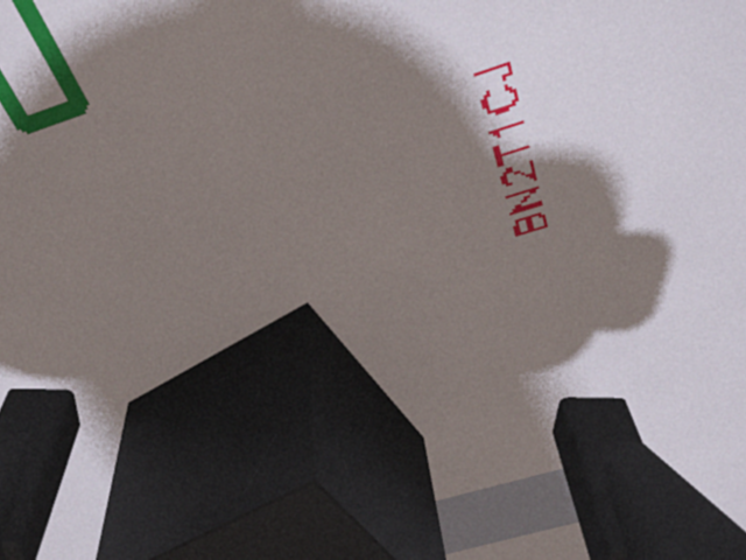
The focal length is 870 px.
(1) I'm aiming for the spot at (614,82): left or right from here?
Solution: From the hand's current position, the spot at (614,82) is to the right.
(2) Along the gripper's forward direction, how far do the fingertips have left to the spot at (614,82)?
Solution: The forward distance from the fingertips along the gripper's axis to the spot at (614,82) is 1.1in.
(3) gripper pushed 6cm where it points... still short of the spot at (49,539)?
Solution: No
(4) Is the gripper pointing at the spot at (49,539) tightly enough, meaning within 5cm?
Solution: No
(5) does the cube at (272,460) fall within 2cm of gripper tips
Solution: Yes
